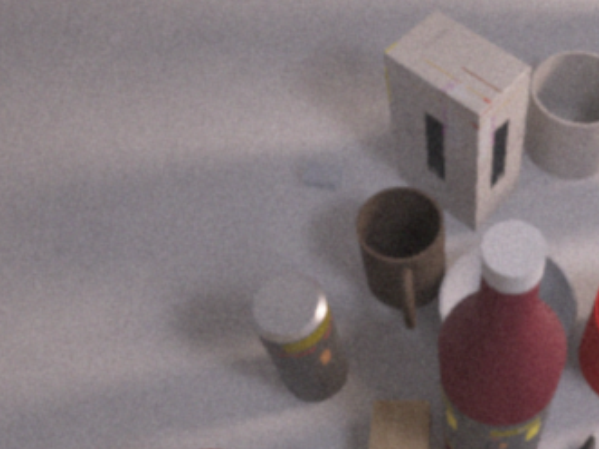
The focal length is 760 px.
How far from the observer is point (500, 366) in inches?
15.57

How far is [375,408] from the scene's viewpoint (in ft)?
1.89

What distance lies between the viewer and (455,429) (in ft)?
1.63

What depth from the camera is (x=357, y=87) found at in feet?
2.62

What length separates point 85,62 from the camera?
0.88 meters
